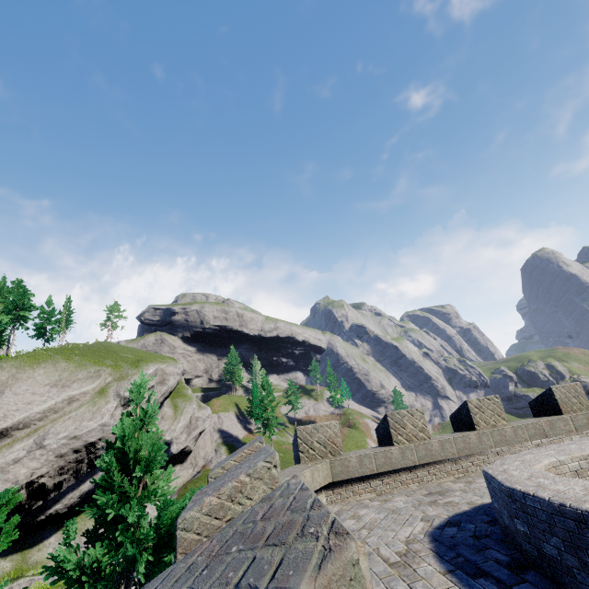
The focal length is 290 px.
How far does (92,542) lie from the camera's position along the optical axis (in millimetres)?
7492

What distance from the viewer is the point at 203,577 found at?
1.44 m

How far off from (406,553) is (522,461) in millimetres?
2746

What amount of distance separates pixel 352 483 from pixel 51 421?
1389 inches

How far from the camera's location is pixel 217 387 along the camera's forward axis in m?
78.3

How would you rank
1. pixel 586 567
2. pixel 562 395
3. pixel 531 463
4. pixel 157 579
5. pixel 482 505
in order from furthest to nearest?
pixel 562 395, pixel 482 505, pixel 531 463, pixel 586 567, pixel 157 579

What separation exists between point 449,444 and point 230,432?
5767 centimetres

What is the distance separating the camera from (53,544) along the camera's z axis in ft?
98.6

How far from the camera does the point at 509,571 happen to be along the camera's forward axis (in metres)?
4.12

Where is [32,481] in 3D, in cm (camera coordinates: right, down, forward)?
(-2405, 1720, 2705)

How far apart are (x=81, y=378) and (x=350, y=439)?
171 feet

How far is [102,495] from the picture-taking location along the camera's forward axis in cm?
662

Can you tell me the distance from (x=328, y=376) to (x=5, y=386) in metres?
58.4

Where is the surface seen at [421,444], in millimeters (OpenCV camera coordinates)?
(3905, 4582, 9023)

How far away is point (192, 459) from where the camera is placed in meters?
51.5

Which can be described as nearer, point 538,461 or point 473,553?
point 473,553

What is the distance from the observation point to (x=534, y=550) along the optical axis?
4.03 metres

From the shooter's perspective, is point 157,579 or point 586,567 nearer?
point 157,579

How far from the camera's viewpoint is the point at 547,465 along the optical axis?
5.30m

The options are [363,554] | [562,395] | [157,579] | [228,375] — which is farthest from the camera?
[228,375]

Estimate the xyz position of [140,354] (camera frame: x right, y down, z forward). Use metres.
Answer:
(-24.42, 9.55, 46.66)

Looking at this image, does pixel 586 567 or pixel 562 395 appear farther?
pixel 562 395

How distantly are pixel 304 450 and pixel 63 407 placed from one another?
34978mm
